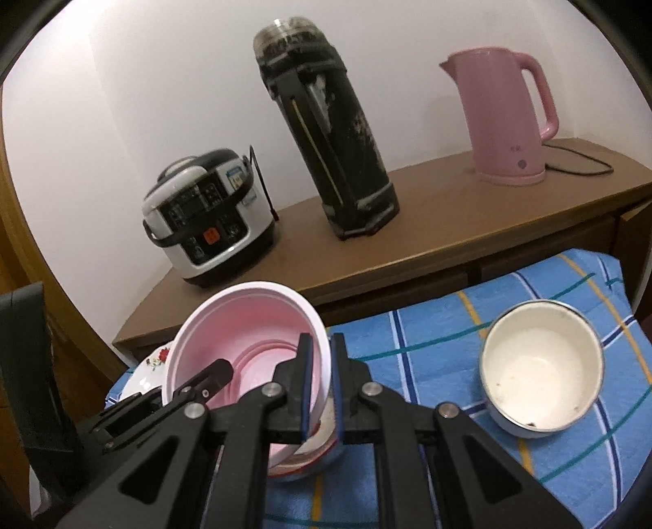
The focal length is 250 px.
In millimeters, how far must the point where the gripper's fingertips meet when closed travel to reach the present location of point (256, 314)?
54

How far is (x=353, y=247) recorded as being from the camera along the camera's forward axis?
320 millimetres

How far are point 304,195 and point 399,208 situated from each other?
32.9 centimetres

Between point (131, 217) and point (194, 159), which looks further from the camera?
point (131, 217)

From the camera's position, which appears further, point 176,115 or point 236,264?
point 176,115

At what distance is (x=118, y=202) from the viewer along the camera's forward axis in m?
0.52

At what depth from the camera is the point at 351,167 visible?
0.29 metres

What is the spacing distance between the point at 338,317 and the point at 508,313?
198 mm

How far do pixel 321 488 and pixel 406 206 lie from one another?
374 mm

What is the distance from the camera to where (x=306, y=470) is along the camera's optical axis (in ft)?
0.41

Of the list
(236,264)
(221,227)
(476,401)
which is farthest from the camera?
(236,264)

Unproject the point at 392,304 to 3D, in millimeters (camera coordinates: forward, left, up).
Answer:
(288, -88, -31)

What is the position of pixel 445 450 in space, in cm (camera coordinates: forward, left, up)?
(5.2, -3.6, -4.9)

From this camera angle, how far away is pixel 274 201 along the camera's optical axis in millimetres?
635

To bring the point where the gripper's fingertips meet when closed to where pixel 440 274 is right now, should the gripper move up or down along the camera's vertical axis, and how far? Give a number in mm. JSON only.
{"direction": "up", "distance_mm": 42}

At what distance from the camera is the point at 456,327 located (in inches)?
8.26

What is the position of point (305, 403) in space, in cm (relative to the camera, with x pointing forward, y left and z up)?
(7.8, 0.4, -4.3)

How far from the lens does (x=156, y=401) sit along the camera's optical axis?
0.430ft

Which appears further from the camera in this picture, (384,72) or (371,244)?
(384,72)

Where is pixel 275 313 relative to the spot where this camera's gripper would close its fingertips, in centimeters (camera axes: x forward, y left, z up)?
(2.8, 2.8, 1.4)

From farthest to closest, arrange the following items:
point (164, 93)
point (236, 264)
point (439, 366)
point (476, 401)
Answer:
point (164, 93), point (236, 264), point (439, 366), point (476, 401)

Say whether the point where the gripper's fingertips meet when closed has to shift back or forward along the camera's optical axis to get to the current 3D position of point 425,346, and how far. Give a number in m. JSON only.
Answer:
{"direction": "forward", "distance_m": 0.081}

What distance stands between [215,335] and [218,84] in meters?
0.64

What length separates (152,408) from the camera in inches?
5.23

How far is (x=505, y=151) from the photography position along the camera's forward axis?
0.859ft

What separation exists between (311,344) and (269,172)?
0.58 meters

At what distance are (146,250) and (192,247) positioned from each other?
0.40 metres
